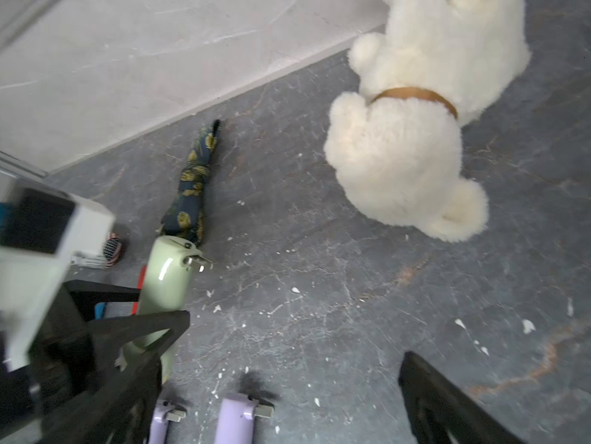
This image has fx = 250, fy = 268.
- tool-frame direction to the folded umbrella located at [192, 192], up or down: Down.
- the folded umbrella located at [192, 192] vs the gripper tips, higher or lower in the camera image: Higher.
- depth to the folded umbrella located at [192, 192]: 37 centimetres.
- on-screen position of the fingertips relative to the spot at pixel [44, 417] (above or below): Above.
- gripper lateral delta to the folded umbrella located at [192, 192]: Left: 14 centimetres.
